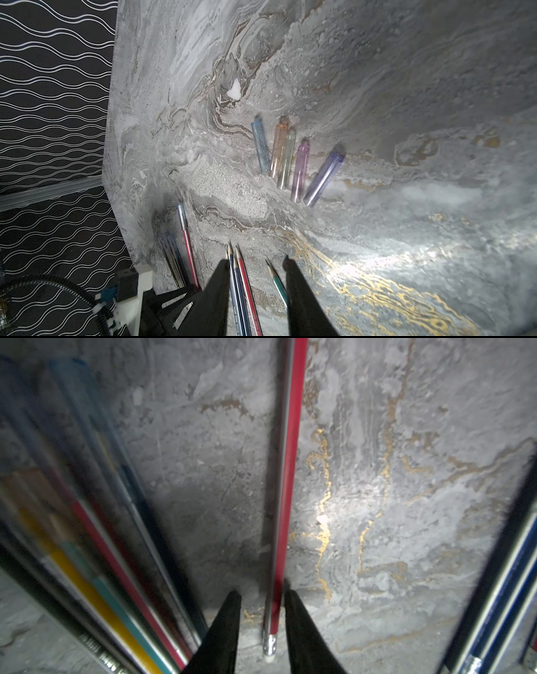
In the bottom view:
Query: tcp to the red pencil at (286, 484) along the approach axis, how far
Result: 0.007 meters
